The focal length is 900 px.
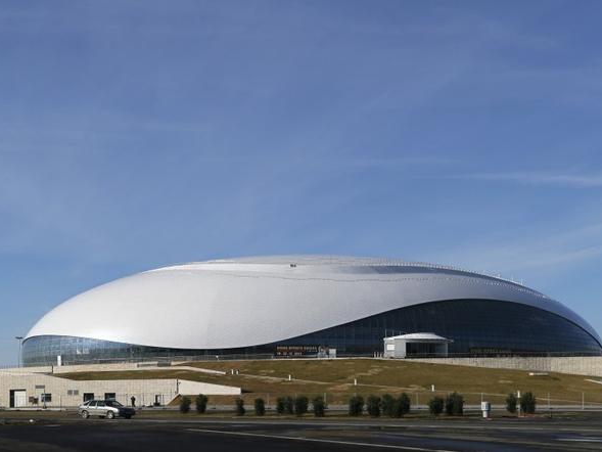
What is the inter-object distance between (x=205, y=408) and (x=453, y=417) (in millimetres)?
19431

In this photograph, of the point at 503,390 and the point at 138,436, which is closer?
the point at 138,436

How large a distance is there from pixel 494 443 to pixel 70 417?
124 ft

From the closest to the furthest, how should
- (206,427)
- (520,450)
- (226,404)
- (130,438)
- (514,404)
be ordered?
(520,450), (130,438), (206,427), (514,404), (226,404)

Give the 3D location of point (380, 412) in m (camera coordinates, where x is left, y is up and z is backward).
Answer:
(-4.69, -10.98, -52.95)

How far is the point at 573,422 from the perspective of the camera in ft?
143

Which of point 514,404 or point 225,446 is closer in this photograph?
point 225,446

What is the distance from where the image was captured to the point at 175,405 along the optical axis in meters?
77.0

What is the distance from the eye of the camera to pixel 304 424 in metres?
44.4

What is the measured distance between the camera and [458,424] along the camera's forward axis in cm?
4302

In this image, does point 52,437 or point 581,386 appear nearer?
point 52,437

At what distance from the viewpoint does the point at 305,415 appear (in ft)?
181

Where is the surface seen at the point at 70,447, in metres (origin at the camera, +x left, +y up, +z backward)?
(8.20, -7.86, -31.93)

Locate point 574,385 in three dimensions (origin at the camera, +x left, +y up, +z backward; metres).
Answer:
(-24.19, -14.04, -79.51)

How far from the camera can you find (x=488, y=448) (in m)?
28.6

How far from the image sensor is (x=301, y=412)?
180ft

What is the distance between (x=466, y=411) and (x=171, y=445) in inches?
1213

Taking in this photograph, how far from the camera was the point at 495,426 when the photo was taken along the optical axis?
40650mm

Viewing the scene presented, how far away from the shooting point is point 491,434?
35615mm

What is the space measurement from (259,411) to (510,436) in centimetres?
2452

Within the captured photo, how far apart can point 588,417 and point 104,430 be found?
1011 inches

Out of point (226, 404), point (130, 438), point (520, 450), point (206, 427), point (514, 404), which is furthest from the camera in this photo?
point (226, 404)

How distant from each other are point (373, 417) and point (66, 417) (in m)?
21.9
